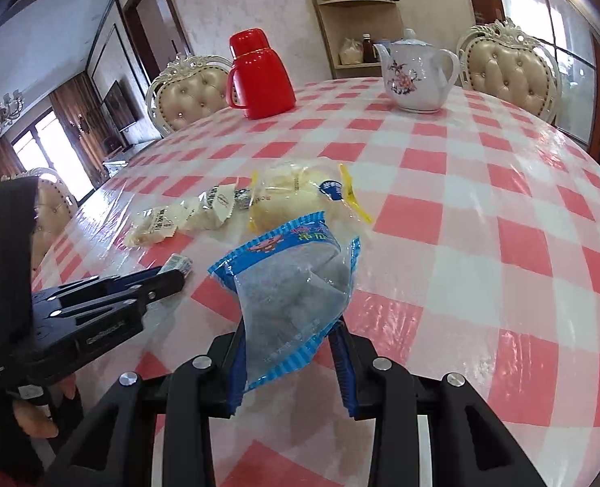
Going straight from the red-checked desk at pixel 493,228 to the point at 212,185 covers 34.1 cm.
Measured from the camera, the farther of the point at 212,185 and the red-checked desk at pixel 493,228 is the point at 212,185.
From the lens, the point at 312,277 is about 10.4 cm away.
The camera is separated from the point at 281,192 by 19.3 cm.
